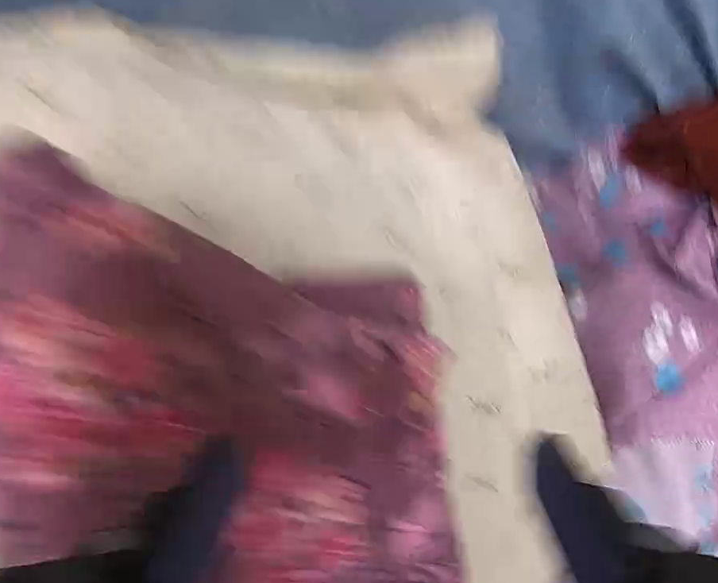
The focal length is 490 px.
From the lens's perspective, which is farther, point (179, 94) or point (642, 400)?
point (642, 400)

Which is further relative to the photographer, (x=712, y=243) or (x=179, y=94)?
(x=712, y=243)

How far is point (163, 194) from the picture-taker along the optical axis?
25.4cm

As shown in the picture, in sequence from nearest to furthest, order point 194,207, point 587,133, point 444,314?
point 194,207 → point 444,314 → point 587,133

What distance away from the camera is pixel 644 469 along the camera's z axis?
1.132ft

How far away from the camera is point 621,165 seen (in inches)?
19.05

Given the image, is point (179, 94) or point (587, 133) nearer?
point (179, 94)

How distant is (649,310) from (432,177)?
0.23m

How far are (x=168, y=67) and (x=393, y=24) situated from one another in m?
0.16

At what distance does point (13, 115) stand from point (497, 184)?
0.35 m

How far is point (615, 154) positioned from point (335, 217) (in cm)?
36.3

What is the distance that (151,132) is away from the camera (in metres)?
0.26

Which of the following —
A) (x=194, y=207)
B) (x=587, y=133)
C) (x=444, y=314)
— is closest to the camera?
(x=194, y=207)

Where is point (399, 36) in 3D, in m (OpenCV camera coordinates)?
(0.028, -0.189, 0.325)

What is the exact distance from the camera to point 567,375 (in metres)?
0.38

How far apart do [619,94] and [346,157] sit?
29.4cm

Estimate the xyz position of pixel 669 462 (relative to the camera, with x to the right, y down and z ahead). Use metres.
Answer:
(0.262, 0.144, 0.335)

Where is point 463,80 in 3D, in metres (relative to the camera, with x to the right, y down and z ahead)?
(0.076, -0.159, 0.338)

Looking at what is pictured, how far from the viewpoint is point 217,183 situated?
276 millimetres

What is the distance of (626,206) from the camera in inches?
18.30

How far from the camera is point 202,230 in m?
0.26

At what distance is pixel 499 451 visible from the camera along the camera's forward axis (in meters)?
0.33

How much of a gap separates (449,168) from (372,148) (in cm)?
6.7
